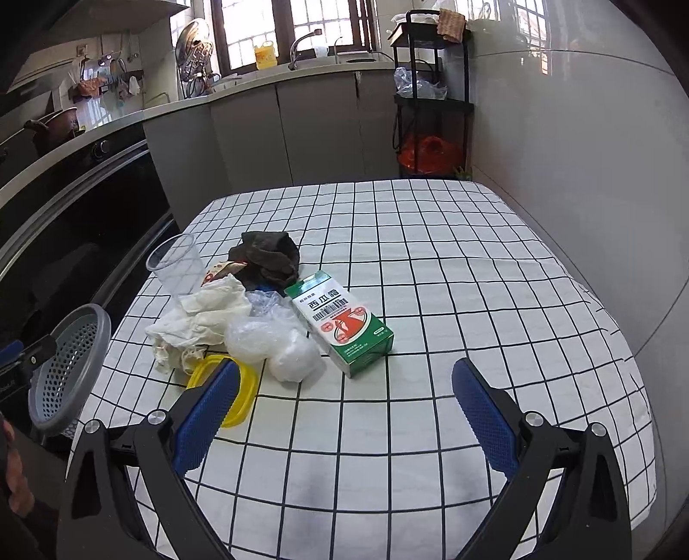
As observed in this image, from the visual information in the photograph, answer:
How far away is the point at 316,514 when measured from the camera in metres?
0.141

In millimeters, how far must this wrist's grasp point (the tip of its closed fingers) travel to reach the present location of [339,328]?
109

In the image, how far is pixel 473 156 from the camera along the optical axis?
2.431 feet

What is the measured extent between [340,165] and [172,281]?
43.61 inches

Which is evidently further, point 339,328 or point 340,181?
point 340,181

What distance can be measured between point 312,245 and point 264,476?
0.310 metres

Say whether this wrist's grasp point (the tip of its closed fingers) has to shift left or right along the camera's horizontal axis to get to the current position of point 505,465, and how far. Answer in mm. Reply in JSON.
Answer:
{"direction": "right", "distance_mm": 46}

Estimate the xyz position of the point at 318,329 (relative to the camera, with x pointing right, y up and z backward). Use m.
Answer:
(-0.026, -0.032, -0.240)

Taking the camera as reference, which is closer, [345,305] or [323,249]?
[345,305]

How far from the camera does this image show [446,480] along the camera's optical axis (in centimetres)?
15.0

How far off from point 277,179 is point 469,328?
124.9 cm

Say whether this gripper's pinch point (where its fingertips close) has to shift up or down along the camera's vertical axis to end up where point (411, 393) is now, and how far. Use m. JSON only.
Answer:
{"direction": "down", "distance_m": 0.049}

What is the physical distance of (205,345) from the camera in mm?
238

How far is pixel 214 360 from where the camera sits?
235 mm

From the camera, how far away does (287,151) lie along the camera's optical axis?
3.687 feet

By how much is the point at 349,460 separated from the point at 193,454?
0.143 metres

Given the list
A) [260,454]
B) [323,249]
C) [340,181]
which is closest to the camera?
[260,454]

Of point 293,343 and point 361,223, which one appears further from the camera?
point 361,223

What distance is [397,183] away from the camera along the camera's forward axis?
52.4 cm

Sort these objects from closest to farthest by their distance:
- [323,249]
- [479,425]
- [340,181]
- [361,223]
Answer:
1. [479,425]
2. [323,249]
3. [361,223]
4. [340,181]

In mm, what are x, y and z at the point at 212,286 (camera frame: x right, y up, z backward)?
(-139, 7, -250)

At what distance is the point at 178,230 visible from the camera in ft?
2.820

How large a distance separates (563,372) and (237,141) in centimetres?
142.7

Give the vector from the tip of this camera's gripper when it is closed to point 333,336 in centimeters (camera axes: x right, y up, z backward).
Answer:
(-1.2, -0.1, -10.2)

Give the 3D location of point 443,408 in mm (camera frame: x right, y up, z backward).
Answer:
(81, -96, -196)

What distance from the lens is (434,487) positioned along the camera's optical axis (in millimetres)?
149

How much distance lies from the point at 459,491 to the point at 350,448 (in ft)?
0.306
